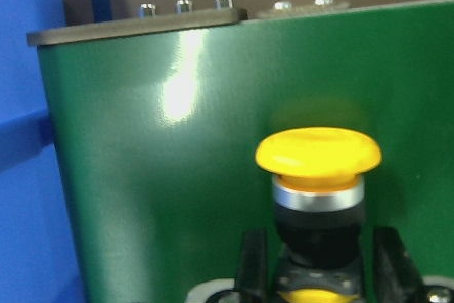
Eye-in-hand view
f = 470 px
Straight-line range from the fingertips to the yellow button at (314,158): 4.2 centimetres.
